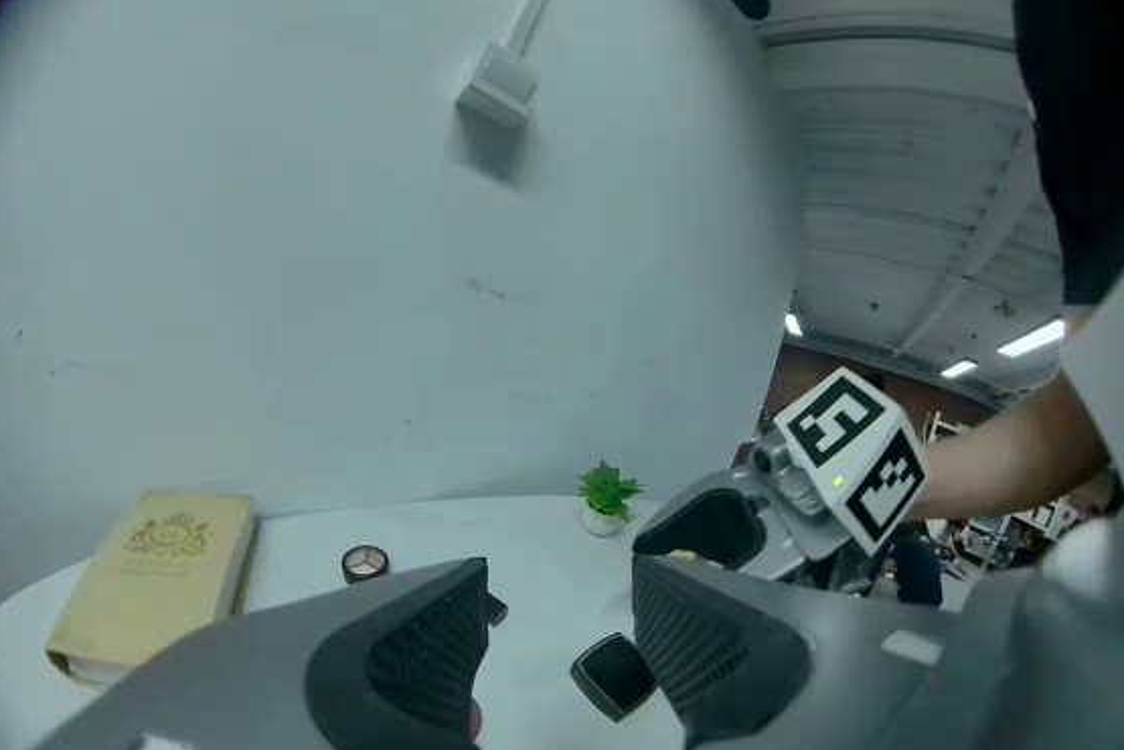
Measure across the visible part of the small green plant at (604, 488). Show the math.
Physical size: about 8.0 cm
Opposite edges: (580, 476), (627, 500)
Size in the image = sqrt((627 - 580)^2 + (500 - 476)^2) = 53 px
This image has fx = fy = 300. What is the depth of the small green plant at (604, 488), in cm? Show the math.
Distance from the camera = focal length * physical size / size in the image = 300 * 8.0 / 53 = 45.3 cm
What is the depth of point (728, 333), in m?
1.000
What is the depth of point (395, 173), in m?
0.263
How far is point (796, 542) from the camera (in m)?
0.141
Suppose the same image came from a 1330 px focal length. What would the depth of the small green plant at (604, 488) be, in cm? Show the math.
Distance from the camera = focal length * physical size / size in the image = 1330 * 8.0 / 53 = 200.8 cm
